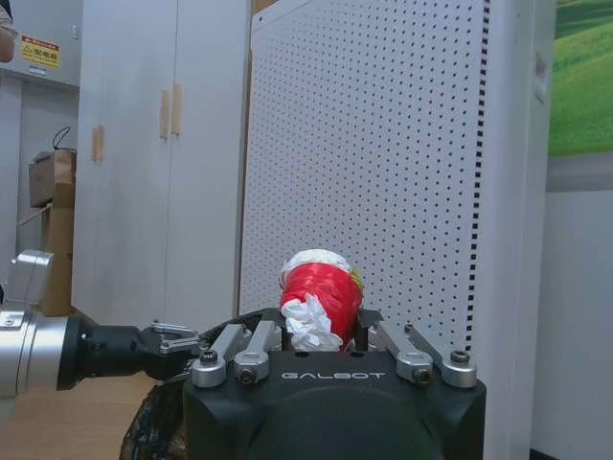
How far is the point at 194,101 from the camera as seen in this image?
44.14 inches

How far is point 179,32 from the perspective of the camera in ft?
3.94

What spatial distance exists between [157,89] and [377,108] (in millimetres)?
995

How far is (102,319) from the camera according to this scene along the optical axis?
165.8 cm

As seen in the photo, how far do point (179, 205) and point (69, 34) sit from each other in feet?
6.49

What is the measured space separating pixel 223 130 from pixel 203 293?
1.484ft

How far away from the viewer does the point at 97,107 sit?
1.79 metres

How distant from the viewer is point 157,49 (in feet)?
4.33

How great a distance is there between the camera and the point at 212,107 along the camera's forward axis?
105.1cm

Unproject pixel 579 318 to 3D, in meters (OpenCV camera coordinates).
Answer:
(0.623, 0.192, 0.836)

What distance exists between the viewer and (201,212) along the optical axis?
3.528 feet

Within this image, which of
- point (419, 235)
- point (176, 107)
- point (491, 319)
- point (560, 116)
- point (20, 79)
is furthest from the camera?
point (20, 79)

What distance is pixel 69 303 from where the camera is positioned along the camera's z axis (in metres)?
2.07

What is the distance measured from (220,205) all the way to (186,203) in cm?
20.0

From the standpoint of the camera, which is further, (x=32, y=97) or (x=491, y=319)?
(x=32, y=97)

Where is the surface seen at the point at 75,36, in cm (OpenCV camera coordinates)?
(-144.0, -124.6, 236.3)

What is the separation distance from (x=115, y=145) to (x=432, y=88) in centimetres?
146.3

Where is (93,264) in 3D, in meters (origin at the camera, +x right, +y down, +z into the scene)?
(-0.995, 0.152, 1.780)

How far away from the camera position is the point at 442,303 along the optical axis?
53.5 cm

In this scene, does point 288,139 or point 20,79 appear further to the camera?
point 20,79

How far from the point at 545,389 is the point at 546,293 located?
0.23 meters

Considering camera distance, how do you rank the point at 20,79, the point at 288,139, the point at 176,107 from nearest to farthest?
the point at 288,139 < the point at 176,107 < the point at 20,79

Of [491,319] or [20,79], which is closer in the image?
[491,319]
